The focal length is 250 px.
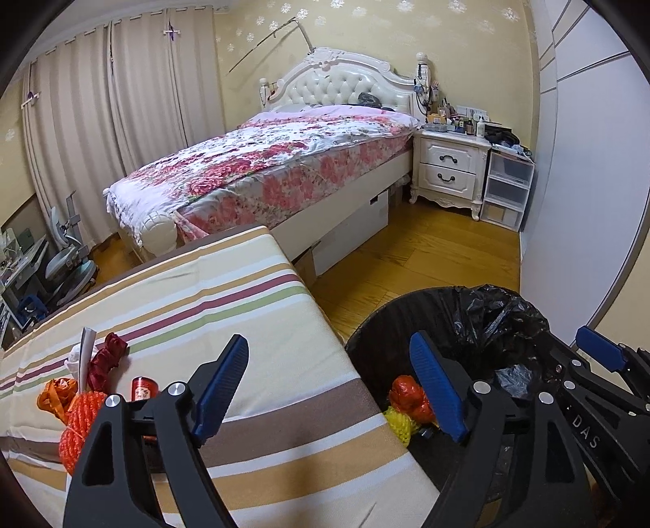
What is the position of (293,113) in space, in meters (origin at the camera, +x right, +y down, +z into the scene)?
(-0.295, -1.367, 1.804)

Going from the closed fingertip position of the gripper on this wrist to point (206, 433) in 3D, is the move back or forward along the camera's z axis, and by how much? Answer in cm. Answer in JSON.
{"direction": "back", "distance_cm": 6.9}

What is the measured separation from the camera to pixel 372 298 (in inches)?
42.23

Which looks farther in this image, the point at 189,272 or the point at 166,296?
the point at 189,272

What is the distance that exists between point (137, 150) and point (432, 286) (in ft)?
9.67

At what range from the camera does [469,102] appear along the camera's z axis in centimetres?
134.7

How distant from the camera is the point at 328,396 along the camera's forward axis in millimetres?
146

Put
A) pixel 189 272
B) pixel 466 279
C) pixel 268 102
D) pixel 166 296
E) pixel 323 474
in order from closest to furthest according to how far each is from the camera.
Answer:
pixel 323 474, pixel 166 296, pixel 189 272, pixel 466 279, pixel 268 102

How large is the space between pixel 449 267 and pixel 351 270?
1.677 feet

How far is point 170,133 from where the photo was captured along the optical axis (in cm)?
206.6

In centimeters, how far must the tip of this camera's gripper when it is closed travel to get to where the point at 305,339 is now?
5.7

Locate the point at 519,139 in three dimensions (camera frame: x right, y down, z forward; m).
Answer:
(1.443, -1.006, 1.255)

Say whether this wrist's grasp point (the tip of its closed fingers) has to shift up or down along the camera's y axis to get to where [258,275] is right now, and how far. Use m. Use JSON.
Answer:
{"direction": "up", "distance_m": 0.032}

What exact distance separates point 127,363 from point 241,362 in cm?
17.2

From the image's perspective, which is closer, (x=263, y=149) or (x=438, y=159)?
(x=263, y=149)

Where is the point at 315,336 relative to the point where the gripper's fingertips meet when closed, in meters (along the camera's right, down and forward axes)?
(-0.010, 0.013, 0.054)

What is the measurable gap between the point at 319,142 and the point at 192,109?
8.085 ft

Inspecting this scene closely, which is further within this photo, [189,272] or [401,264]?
[401,264]

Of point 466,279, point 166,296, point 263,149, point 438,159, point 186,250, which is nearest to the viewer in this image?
point 166,296

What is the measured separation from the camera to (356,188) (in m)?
1.12

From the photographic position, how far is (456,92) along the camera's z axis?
4.444 feet

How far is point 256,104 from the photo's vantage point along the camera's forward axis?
8.070 feet

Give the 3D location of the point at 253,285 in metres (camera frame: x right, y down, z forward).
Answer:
(-0.073, 0.012, 0.237)

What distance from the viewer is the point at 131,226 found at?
0.51m

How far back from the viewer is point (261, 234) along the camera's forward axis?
0.31 meters

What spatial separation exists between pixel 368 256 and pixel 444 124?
1163 millimetres

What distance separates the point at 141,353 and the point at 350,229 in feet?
3.74
